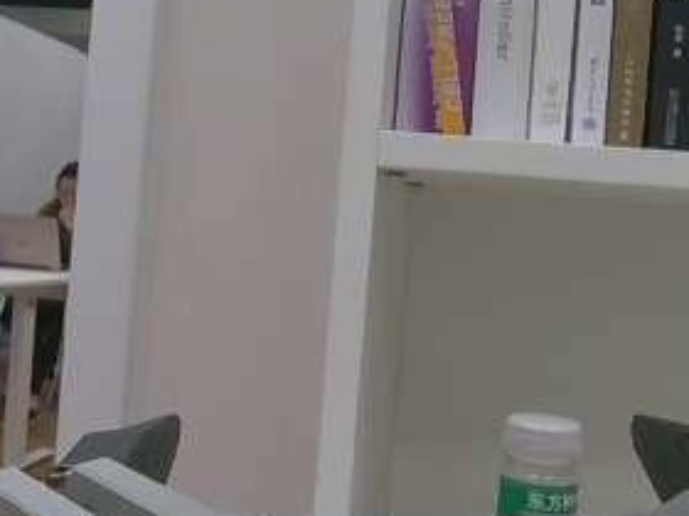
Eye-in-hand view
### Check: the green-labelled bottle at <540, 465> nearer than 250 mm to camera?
No

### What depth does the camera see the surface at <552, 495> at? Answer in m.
Approx. 0.492 m

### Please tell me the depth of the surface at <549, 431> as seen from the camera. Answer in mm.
Approx. 491 mm

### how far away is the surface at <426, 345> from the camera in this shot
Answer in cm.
Approx. 71.8 cm

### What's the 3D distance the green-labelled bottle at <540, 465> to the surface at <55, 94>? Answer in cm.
Approx. 591.8 cm

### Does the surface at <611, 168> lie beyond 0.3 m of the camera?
Yes

